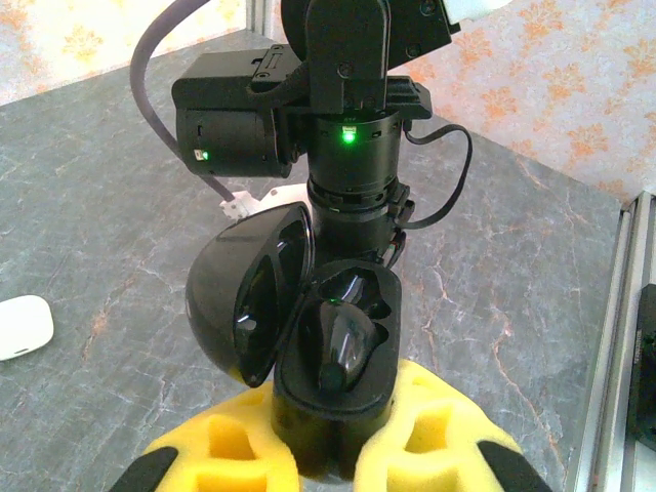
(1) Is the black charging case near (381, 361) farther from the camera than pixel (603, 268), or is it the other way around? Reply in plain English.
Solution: Between pixel (603, 268) and the black charging case near (381, 361), the one that lies farther from the camera is pixel (603, 268).
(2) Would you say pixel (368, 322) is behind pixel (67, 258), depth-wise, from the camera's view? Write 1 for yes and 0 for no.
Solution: 0
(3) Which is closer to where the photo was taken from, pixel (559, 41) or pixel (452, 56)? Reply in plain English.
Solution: For pixel (559, 41) versus pixel (452, 56), closer to the camera is pixel (559, 41).
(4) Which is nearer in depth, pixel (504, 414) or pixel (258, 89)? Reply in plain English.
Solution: In the depth comparison of pixel (504, 414) and pixel (258, 89), the closer one is pixel (258, 89).
